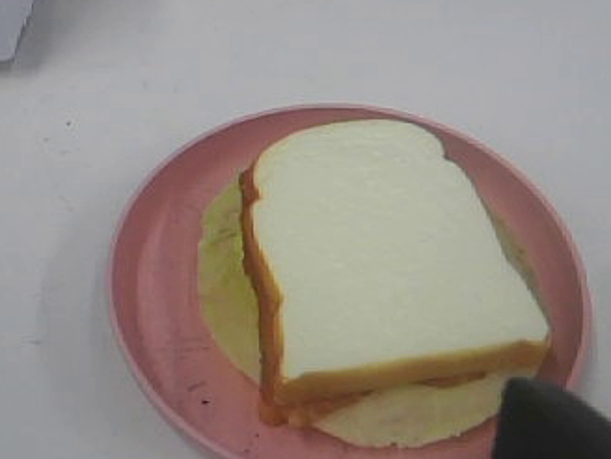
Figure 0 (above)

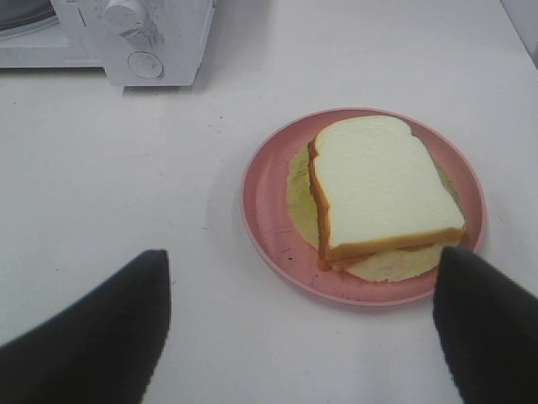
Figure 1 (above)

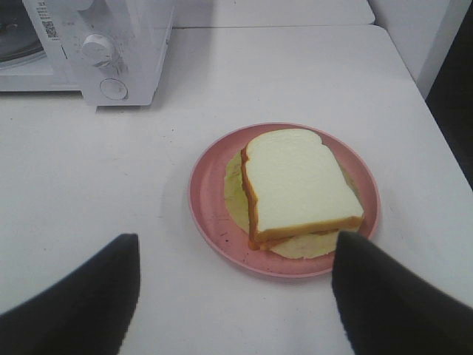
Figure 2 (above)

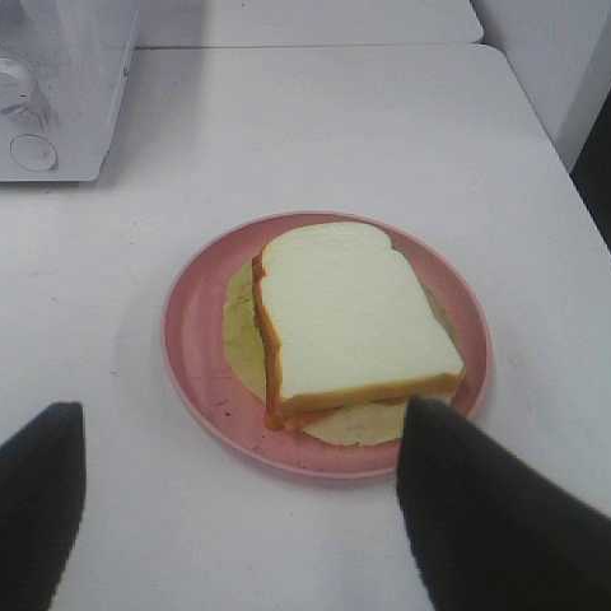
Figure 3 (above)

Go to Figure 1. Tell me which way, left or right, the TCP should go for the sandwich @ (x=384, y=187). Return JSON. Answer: {"answer": "right"}
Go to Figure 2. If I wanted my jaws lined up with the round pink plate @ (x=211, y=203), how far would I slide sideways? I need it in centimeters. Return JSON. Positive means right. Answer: {"right_cm": -2.3}
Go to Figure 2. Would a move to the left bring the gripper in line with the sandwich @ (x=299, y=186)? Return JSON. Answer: {"answer": false}
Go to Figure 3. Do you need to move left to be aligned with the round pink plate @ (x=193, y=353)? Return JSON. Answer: {"answer": true}
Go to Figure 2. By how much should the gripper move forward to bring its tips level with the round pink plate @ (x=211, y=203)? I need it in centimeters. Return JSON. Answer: {"answer_cm": 27.1}
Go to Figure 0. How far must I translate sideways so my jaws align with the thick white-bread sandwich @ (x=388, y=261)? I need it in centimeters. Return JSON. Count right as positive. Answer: {"right_cm": 7.0}
